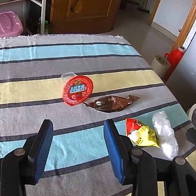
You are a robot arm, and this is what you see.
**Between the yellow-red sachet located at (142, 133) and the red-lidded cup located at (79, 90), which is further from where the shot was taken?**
red-lidded cup

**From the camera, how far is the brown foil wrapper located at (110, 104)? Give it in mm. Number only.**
222

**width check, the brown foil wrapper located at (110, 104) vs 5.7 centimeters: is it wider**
no

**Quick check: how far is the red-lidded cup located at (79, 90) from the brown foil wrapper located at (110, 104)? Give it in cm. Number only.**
5

